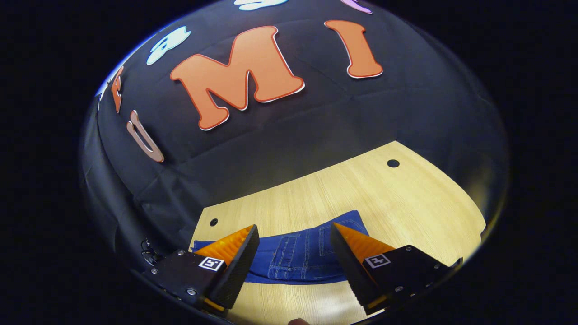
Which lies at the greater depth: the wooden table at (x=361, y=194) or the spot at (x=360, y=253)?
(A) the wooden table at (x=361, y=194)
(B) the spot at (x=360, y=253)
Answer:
(A) the wooden table at (x=361, y=194)
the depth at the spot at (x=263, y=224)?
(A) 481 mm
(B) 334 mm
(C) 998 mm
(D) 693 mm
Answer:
(A) 481 mm
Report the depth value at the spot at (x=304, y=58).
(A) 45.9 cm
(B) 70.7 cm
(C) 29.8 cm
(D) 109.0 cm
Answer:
(C) 29.8 cm
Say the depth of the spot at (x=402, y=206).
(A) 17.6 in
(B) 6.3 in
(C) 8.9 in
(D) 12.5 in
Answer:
(D) 12.5 in
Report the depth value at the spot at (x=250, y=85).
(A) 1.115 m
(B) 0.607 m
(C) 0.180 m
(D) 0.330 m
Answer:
(D) 0.330 m
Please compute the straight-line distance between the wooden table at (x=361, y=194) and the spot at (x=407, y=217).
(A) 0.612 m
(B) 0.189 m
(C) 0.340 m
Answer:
(B) 0.189 m
